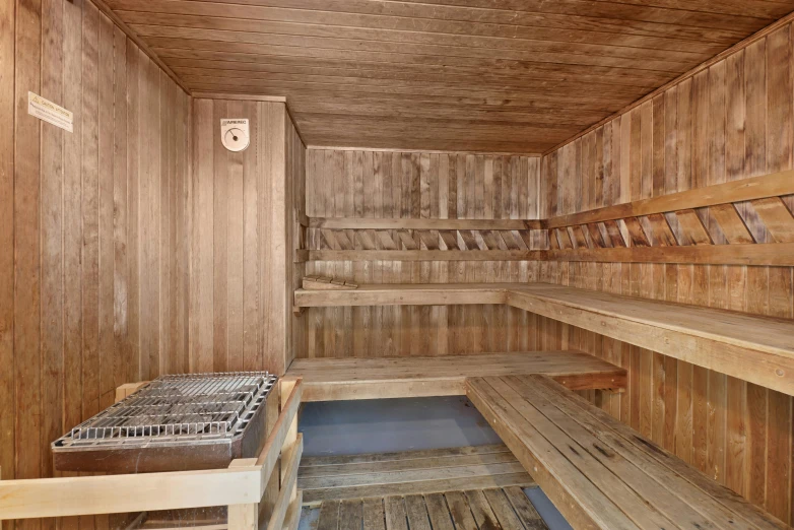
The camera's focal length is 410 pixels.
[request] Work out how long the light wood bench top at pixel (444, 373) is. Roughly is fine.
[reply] roughly 6 ft
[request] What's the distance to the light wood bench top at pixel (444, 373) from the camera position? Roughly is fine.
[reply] roughly 7 ft
